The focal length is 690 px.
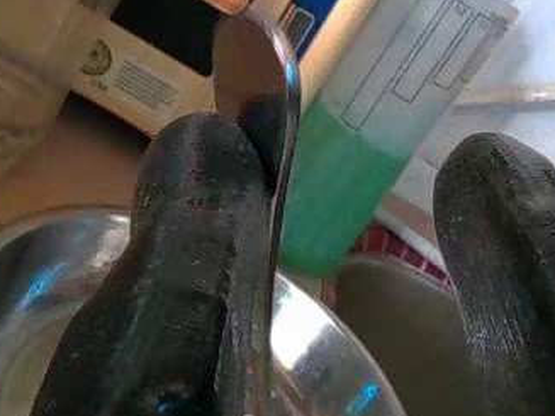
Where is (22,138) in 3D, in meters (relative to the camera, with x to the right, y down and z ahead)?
(-0.111, -0.031, 0.301)

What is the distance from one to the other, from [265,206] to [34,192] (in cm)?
22.5

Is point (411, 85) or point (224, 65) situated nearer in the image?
point (224, 65)

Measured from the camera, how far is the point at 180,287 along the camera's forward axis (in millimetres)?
67

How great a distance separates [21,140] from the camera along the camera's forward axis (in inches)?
11.80

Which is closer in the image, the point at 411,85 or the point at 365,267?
the point at 411,85

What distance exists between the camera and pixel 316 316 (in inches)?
11.35

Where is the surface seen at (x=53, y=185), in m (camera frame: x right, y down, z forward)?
(-0.099, -0.010, 0.306)

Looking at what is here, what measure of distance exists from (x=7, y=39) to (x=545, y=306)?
0.935 feet

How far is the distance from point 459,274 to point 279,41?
4.3 centimetres

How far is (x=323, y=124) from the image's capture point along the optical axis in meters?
0.331

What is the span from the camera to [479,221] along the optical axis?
0.090 m

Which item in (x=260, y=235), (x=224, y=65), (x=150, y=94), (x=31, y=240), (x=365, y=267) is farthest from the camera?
(x=365, y=267)

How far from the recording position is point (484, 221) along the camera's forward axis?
0.288ft

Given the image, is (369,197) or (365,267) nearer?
(369,197)

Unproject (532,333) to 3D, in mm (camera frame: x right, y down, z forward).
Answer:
(26, 13, 71)

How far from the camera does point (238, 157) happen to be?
0.093 meters

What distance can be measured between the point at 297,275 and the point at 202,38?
5.22 inches

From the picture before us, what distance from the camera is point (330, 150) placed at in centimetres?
33.2

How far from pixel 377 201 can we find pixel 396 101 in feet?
0.195

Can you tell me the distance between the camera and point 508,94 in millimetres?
488

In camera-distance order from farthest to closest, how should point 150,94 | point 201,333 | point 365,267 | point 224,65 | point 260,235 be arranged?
point 365,267, point 150,94, point 224,65, point 260,235, point 201,333

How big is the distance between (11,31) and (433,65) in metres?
0.189
